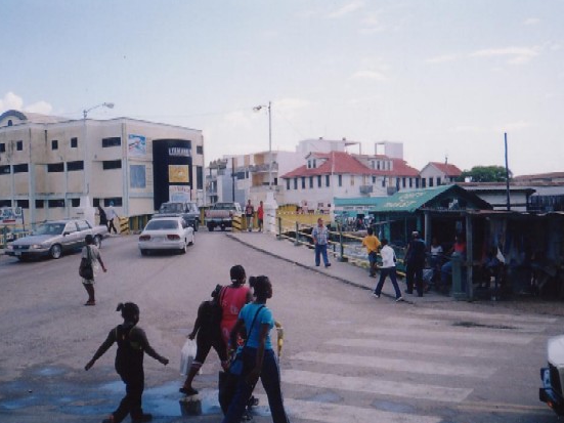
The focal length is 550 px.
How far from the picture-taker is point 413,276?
15291 mm

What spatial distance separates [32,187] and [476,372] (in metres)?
56.5

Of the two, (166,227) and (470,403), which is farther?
(166,227)

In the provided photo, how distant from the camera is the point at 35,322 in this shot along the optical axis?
12.4 meters

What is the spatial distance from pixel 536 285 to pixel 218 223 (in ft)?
79.5

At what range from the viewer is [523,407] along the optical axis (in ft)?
22.1

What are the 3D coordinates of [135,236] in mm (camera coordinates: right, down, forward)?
(-8982, 1512, 33974)

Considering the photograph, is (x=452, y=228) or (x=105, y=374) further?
(x=452, y=228)

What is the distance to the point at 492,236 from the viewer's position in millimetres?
15247

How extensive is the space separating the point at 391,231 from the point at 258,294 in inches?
602

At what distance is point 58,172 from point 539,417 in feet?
186

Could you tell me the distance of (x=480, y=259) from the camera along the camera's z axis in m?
16.7

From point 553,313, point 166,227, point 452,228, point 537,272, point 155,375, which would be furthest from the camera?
point 166,227

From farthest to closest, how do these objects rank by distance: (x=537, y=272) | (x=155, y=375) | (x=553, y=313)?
(x=537, y=272), (x=553, y=313), (x=155, y=375)

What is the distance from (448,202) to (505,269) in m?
3.39

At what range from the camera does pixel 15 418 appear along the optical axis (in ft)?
22.5

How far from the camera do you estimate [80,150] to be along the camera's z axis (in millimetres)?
54788

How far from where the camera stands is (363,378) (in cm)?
800

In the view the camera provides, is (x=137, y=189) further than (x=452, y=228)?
Yes

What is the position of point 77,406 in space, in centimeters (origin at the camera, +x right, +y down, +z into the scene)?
(-270, 257, 732)

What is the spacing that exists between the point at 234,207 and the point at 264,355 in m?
32.2

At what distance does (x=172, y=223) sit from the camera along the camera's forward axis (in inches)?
904

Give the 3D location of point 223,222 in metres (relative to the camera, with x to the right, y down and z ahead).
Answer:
(-3.88, 0.75, 36.79)
